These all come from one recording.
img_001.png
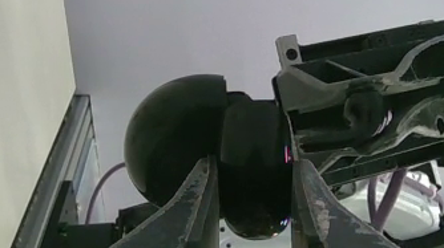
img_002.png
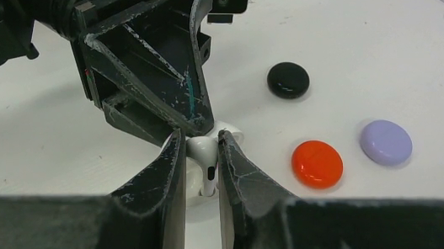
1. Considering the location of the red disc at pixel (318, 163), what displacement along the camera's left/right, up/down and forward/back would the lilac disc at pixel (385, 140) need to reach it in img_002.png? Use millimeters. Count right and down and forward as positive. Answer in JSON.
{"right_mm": -75, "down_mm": 19, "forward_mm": -17}
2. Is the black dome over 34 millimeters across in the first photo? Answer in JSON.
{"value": false}
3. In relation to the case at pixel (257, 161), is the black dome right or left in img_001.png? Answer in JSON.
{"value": "left"}
